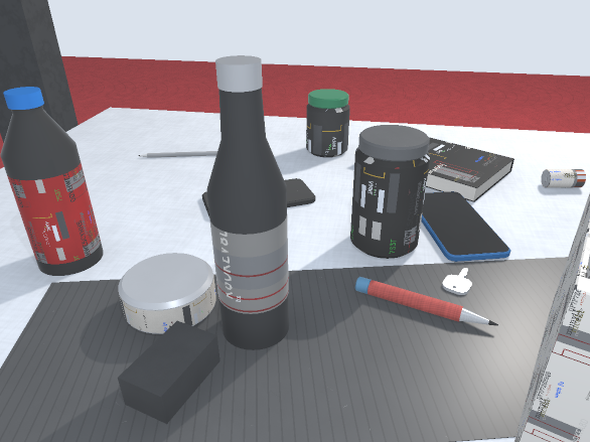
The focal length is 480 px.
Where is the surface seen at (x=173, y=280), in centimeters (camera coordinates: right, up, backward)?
(-11.0, -5.4, -43.5)

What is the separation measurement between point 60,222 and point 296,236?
0.820 ft

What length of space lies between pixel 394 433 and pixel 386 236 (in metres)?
0.217

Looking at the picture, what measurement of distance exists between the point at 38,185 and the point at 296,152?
0.429 metres

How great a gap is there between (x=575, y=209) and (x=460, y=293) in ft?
0.874

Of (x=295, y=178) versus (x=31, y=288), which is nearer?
(x=31, y=288)

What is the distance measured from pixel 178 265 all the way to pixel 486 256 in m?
0.324

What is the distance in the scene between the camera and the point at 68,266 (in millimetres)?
500

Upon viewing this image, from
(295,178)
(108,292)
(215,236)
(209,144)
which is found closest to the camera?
(215,236)

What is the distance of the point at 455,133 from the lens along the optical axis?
87.4cm

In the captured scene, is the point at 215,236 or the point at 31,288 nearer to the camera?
the point at 215,236

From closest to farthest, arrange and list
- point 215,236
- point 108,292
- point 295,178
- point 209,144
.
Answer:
point 215,236
point 108,292
point 295,178
point 209,144

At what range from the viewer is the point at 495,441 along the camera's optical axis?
32.9 centimetres

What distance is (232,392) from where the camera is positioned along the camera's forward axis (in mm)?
369

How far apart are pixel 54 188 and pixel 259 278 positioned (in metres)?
0.231

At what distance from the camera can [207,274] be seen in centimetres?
44.3

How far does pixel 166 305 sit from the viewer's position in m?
0.408

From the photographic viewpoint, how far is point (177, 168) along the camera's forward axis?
2.438 ft

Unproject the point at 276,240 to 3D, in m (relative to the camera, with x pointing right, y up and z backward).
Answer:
(-0.014, -0.014, -0.363)

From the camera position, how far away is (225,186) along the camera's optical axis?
1.113 ft

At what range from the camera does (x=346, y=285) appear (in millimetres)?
483

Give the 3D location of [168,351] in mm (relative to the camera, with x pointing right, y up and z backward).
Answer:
(-96, -100, -367)
